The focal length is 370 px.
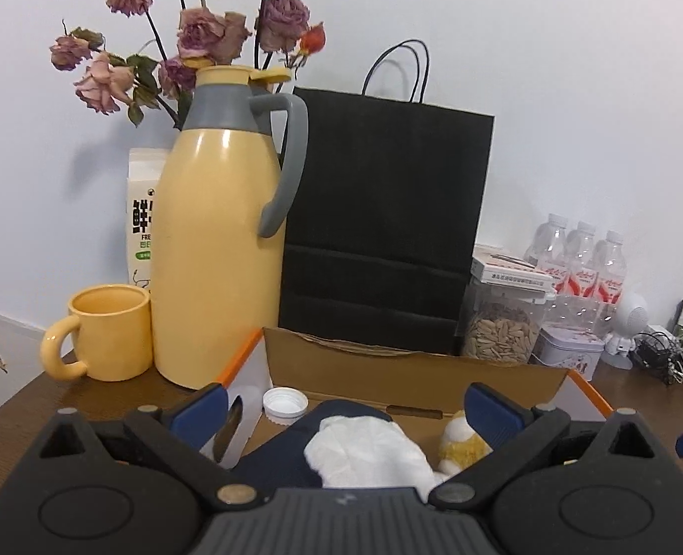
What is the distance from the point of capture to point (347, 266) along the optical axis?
0.463 meters

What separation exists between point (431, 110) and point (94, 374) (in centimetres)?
48.5

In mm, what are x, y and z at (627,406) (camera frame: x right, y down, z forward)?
(408, 178, 389)

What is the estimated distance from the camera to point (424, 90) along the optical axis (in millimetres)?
505

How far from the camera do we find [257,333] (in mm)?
329

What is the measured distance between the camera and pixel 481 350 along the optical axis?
1.519 feet

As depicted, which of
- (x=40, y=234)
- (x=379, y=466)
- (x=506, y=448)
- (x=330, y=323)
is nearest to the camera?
(x=506, y=448)

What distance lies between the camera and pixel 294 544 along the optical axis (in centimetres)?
4.5

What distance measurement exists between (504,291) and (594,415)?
19.4cm

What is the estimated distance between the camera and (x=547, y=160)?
0.517 metres

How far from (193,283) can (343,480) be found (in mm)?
219

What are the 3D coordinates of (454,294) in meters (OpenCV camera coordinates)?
(0.142, 0.020, 0.456)

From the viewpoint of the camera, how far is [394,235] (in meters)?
0.452

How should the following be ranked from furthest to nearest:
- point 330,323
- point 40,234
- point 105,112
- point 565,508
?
point 40,234, point 330,323, point 105,112, point 565,508

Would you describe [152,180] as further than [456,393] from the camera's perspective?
Yes

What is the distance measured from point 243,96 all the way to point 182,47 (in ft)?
0.354

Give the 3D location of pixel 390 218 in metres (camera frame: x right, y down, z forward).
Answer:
(0.060, -0.072, 0.449)

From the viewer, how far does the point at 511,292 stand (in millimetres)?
424

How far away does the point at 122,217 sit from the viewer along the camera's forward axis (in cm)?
57.8

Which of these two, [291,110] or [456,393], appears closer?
[291,110]

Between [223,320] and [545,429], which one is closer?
[545,429]

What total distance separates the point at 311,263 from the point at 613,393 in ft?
1.579

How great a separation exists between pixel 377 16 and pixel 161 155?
15.10 inches
